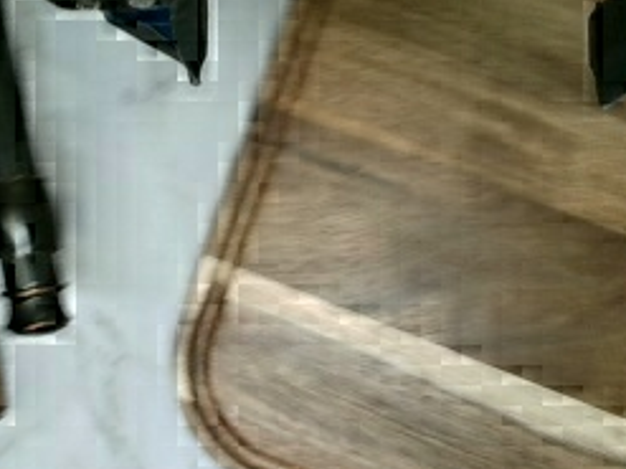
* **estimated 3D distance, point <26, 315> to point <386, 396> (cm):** 15.7
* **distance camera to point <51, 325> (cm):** 27.4
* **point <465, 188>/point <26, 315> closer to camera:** point <26, 315>
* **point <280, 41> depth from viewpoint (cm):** 33.6
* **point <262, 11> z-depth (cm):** 34.8
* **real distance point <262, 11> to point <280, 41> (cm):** 2.2
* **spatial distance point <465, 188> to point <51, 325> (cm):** 17.9
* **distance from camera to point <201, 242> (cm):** 35.0
